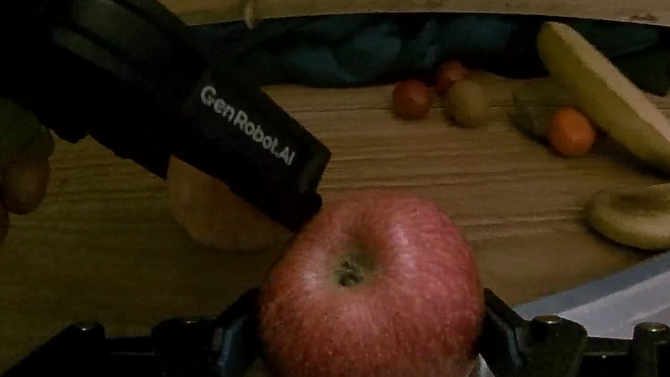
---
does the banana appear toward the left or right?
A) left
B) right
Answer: B)
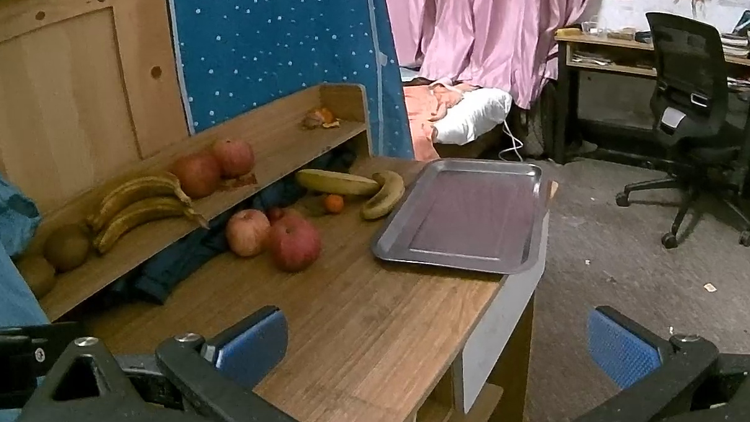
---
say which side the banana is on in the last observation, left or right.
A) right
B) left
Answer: B)
